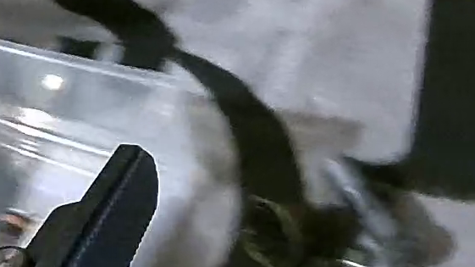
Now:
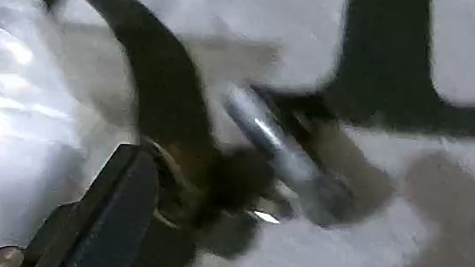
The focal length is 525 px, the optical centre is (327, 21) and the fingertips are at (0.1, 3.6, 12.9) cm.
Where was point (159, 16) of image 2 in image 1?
[255, 91]
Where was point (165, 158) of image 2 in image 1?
[277, 215]
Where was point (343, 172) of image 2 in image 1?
[417, 229]
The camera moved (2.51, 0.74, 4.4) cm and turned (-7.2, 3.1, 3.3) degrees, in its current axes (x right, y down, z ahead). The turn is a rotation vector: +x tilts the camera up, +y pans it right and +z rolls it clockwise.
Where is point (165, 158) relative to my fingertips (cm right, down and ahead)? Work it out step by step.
Same point in image 1: (277, 215)
Lens distortion: too large to triangulate
Depth ≈ 15.5 cm
Right of the camera ≈ -5.1 cm
Down from the camera ≈ 4.3 cm
Offset = (right, down, depth) - fingertips = (-5.1, 4.3, 15.5) - (0.1, 3.6, 12.9) = (-5.2, 0.7, 2.6) cm
Between the fingers? no
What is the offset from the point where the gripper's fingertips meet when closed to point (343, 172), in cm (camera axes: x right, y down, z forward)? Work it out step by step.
Same point in image 1: (417, 229)
Lens distortion: too large to triangulate
Depth ≈ 18.1 cm
Right of the camera = (x - centre x) · depth / focal length = (343 - 327) · 18.1 / 525 = 0.6 cm
Down from the camera = (y - centre y) · depth / focal length = (172 - 21) · 18.1 / 525 = 5.2 cm
Offset = (right, down, depth) - fingertips = (0.6, 5.2, 18.1) - (0.1, 3.6, 12.9) = (0.5, 1.6, 5.2) cm
Between the fingers? no
